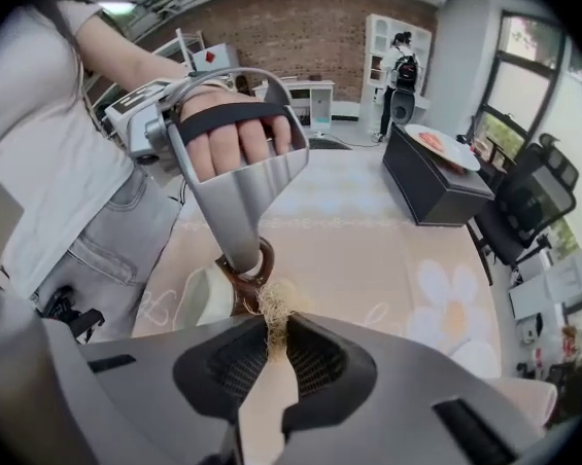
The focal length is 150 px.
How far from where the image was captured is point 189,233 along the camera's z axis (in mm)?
257

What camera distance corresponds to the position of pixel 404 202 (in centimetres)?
26.7

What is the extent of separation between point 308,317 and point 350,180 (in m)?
0.300

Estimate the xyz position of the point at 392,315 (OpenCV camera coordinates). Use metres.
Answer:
(0.130, 0.103, 0.164)

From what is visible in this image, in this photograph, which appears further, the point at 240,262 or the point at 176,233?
the point at 176,233

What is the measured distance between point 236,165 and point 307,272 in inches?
6.16

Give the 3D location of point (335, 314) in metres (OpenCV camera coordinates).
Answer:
(0.055, 0.098, 0.172)

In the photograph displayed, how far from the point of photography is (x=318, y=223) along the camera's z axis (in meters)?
0.250

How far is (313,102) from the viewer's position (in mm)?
2083

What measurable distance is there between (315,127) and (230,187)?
2.927 metres

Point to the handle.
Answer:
(254, 270)

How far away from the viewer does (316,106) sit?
2135 mm

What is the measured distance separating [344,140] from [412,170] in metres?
2.288

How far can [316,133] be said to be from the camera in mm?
2244

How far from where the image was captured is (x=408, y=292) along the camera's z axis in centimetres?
17.7

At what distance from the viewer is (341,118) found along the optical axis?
2.421m

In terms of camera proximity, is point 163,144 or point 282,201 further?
point 282,201

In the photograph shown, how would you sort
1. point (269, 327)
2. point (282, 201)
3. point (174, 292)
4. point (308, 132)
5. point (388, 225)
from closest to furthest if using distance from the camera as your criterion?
1. point (269, 327)
2. point (174, 292)
3. point (388, 225)
4. point (282, 201)
5. point (308, 132)
